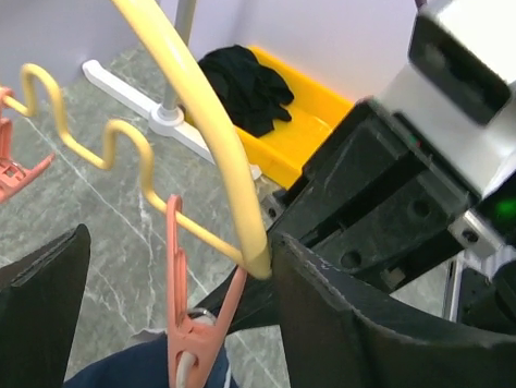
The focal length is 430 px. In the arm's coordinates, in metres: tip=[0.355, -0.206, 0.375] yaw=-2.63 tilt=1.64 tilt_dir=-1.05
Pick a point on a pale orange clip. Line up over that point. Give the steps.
Pale orange clip: at (201, 339)
Going straight down, the gripper lands: below the picture
Offset right in the picture ≈ 0.015 m
Offset up in the picture ≈ -0.021 m (measured in the arm's xy plane; from this camera angle, the point appears above the landing spot)
Picture right, in the arm's axes = (cos(yaw), sin(yaw)) = (cos(-2.63), sin(-2.63)) = (-0.872, -0.490)
Picture up, in the arm's axes = (-sin(yaw), cos(yaw)) = (0.490, -0.872)
Move = offset right * picture right + offset up * picture up = 0.015 * (-0.872, -0.490) + (-0.021) * (0.490, -0.872) = (-0.023, 0.011) m
New position = tip + move = (0.355, -0.206) + (-0.023, 0.011) = (0.332, -0.195) m
Distance to move = sqrt((-0.023)^2 + 0.011^2) = 0.025 m
Lined up to begin with (within 0.02 m)? 0.025 >= 0.02, so no
